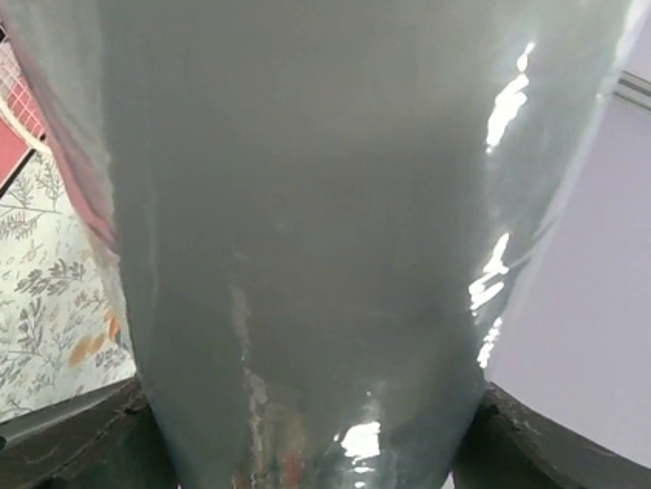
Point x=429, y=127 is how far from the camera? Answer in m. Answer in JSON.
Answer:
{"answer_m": 0.063}
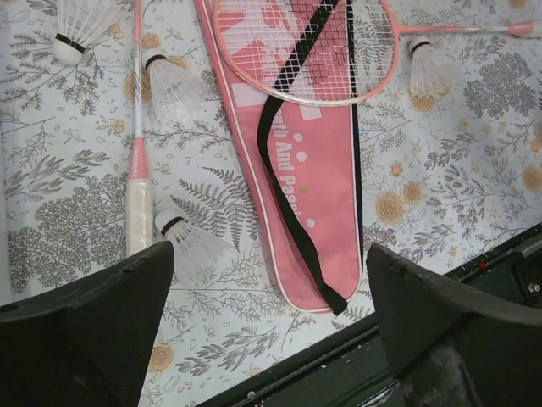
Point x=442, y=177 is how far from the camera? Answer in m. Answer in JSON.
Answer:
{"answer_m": 0.451}
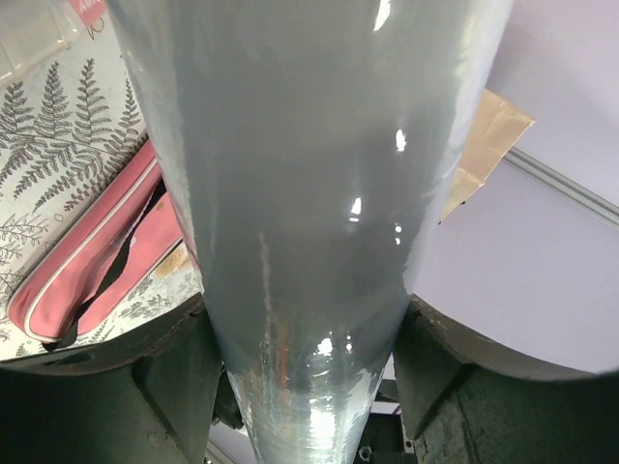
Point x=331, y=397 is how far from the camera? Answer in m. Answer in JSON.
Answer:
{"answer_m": 0.116}
